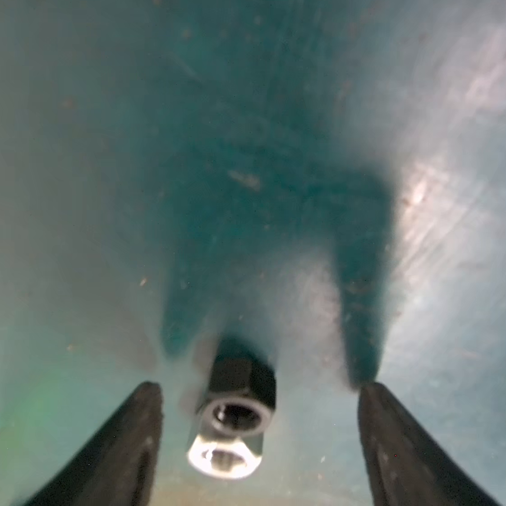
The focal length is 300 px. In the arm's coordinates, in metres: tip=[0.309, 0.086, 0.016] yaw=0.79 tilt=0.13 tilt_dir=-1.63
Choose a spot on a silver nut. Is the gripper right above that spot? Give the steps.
Silver nut: pixel (225, 457)
Going straight down, the gripper lands at: (250, 404)
Error right in the picture: about -0.008 m
Error up in the picture: about -0.022 m
Picture right, in the arm's axes = (cos(yaw), sin(yaw)) = (cos(0.79), sin(0.79)) = (0.704, 0.710)
Picture up, in the arm's axes = (-sin(yaw), cos(yaw)) = (-0.710, 0.704)
Move = error right * picture right + error up * picture up = -0.008 * (0.704, 0.710) + (-0.022) * (-0.710, 0.704) = (0.010, -0.021) m
New position = tip + move = (0.309, 0.086) + (0.010, -0.021) = (0.319, 0.065) m
Length of the move = sqrt(0.010^2 + (-0.021)^2) = 0.023 m
Lined up (within 0.02 m)? 0.023 >= 0.02, so no
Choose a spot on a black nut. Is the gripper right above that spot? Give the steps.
Black nut: pixel (240, 377)
Going straight down, the gripper lands at: (250, 404)
Error right in the picture: about -0.003 m
Error up in the picture: about 0.012 m
Picture right, in the arm's axes = (cos(yaw), sin(yaw)) = (cos(0.79), sin(0.79)) = (0.704, 0.710)
Picture up, in the arm's axes = (-sin(yaw), cos(yaw)) = (-0.710, 0.704)
Move = error right * picture right + error up * picture up = -0.003 * (0.704, 0.710) + 0.012 * (-0.710, 0.704) = (-0.011, 0.006) m
New position = tip + move = (0.309, 0.086) + (-0.011, 0.006) = (0.298, 0.092) m
Length of the move = sqrt((-0.011)^2 + 0.006^2) = 0.013 m
Lined up (within 0.02 m)? 0.013 < 0.02, so yes
